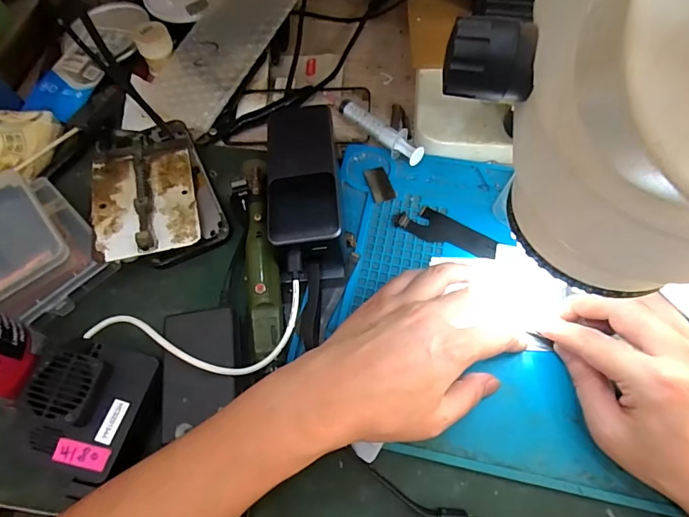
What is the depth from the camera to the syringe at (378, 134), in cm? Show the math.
Opposite edges: (340, 102), (421, 160)
Real span parallel to the image plane: about 9.2 cm
Apparent span = sqrt((421 - 340)^2 + (160 - 102)^2) = 100 px
Focal length: about 420 px
Depth = focal length * real span / apparent span = 420 * 9.2 / 100 = 38.6 cm
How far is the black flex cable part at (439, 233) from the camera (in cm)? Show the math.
Opposite edges: (400, 212), (493, 258)
Real span parallel to the image plane: about 8.6 cm
Apparent span = sqrt((493 - 400)^2 + (258 - 212)^2) = 104 px
Depth = focal length * real span / apparent span = 420 * 8.6 / 104 = 34.7 cm
